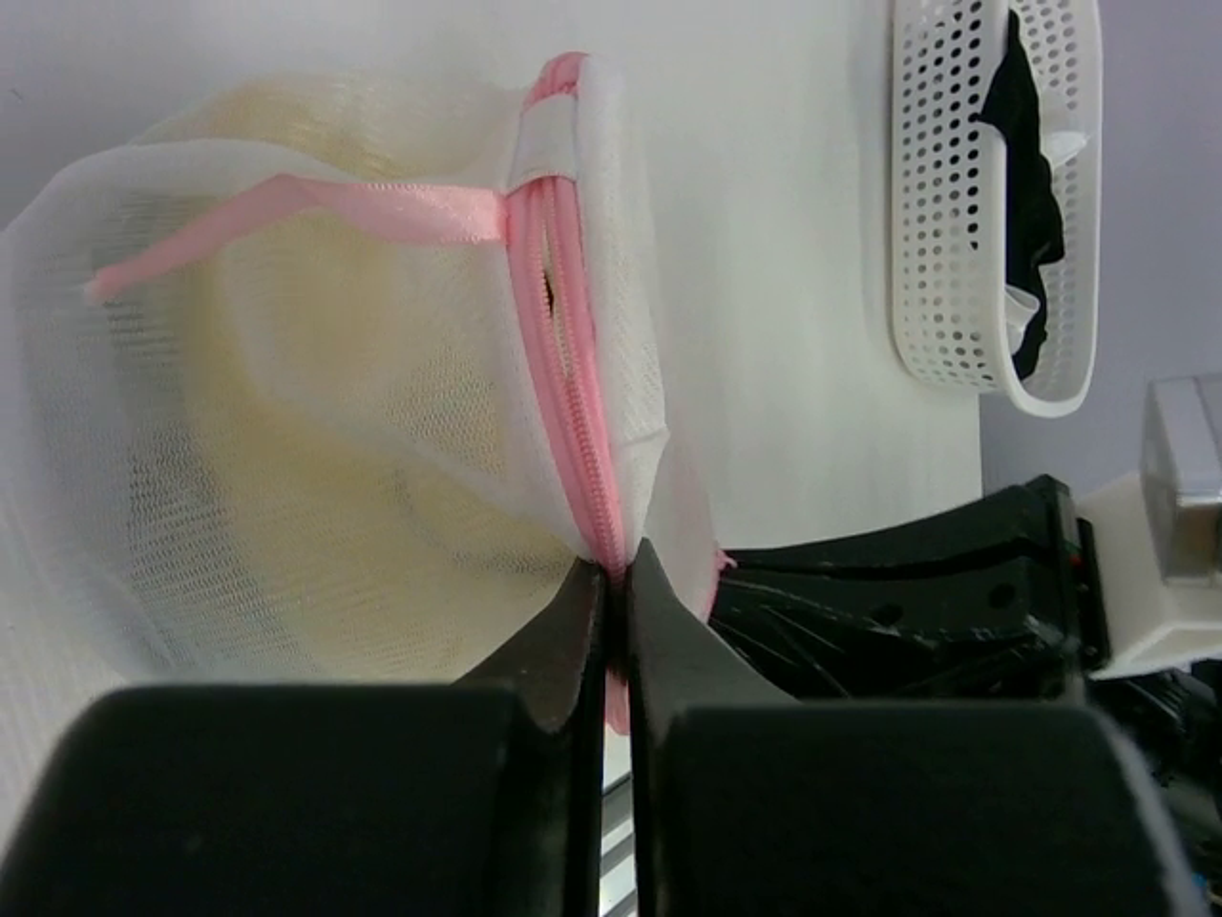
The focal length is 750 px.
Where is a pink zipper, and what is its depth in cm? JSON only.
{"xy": [545, 214], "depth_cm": 12.2}
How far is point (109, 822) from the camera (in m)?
0.030
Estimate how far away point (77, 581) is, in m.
0.206
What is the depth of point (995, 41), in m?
0.456
